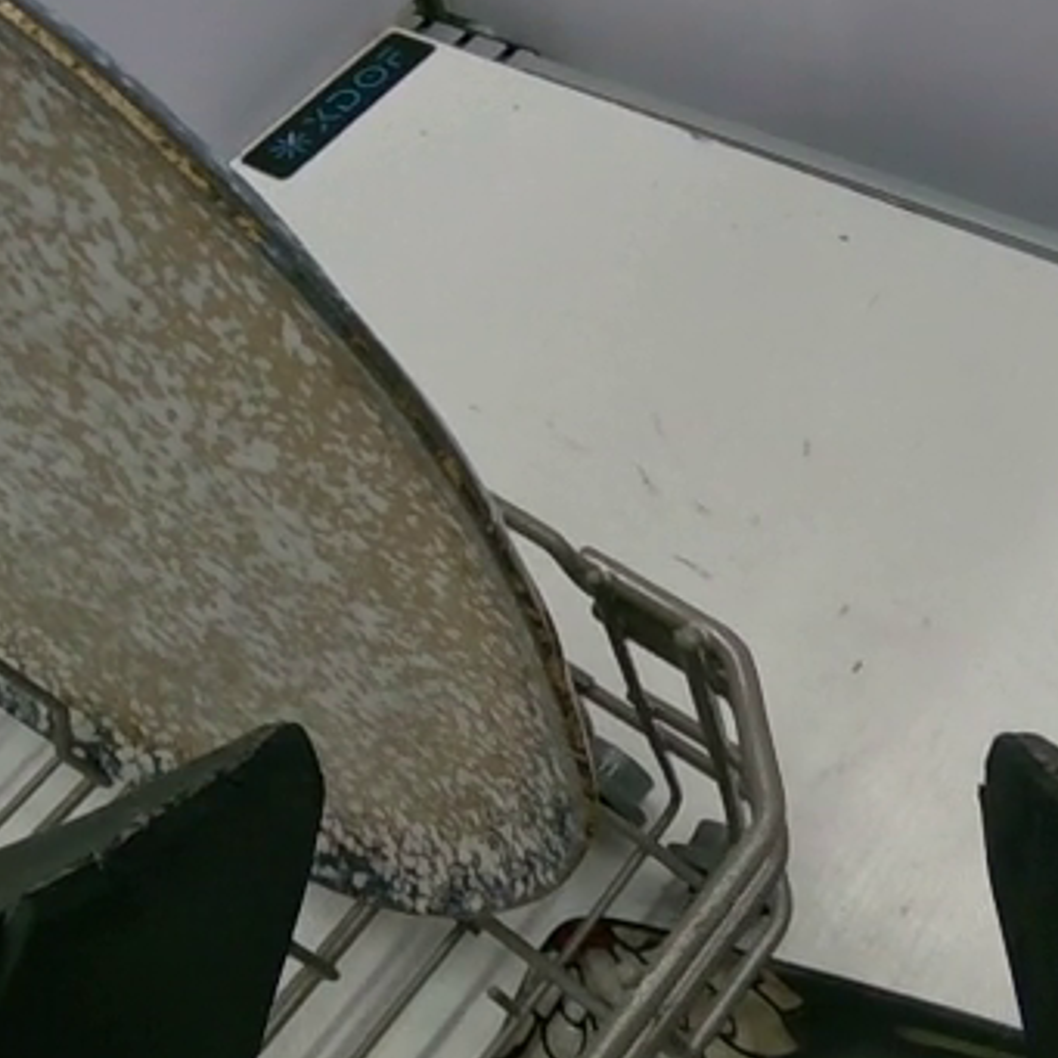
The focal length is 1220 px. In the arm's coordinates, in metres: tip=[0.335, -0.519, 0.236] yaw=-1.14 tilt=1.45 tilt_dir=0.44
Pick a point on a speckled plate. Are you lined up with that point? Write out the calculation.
Speckled plate: at (48, 383)
Spot straight below the gripper: (706, 935)
Error right in the picture ≈ -0.122 m
Error up in the picture ≈ 0.098 m
Picture right, in the arm's axes = (cos(yaw), sin(yaw)) = (cos(-1.14), sin(-1.14)) = (0.418, -0.909)
Picture up, in the arm's axes = (-sin(yaw), cos(yaw)) = (0.909, 0.418)
Move = error right · picture right + error up · picture up = -0.122 · (0.418, -0.909) + 0.098 · (0.909, 0.418) = (0.038, 0.152) m
Goal = tip + move = (0.335, -0.519) + (0.038, 0.152) = (0.373, -0.367) m
Length of the move = √(0.038² + 0.152²) = 0.157 m
Lined up (within 0.02 m)? 0.157 ≥ 0.02, so no
